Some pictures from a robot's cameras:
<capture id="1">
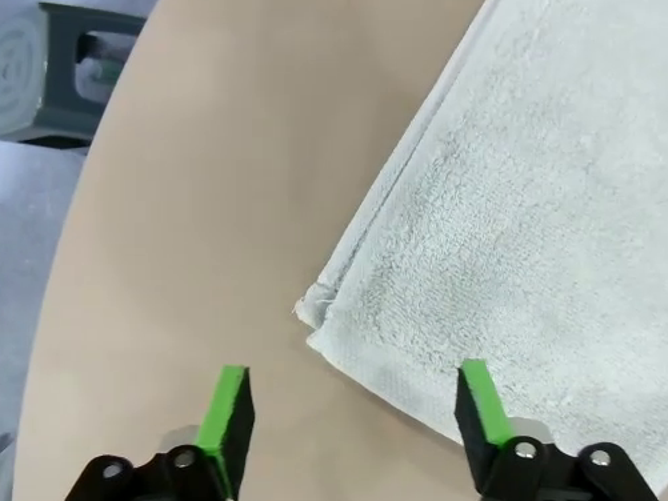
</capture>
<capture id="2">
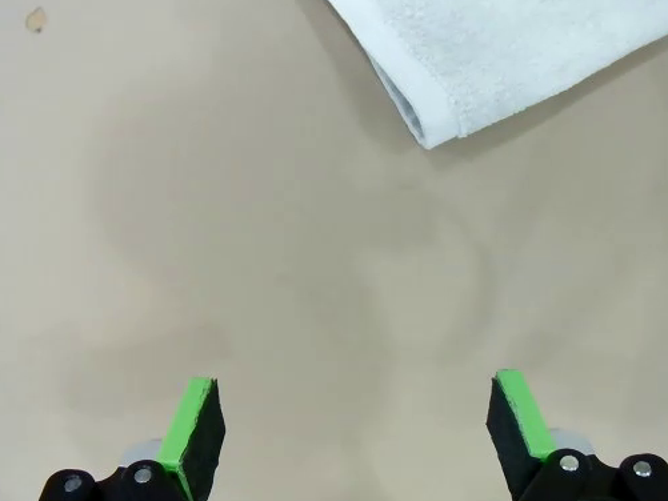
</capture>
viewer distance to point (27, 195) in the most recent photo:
25 centimeters
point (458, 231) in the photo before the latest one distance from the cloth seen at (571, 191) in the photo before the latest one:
5 centimeters
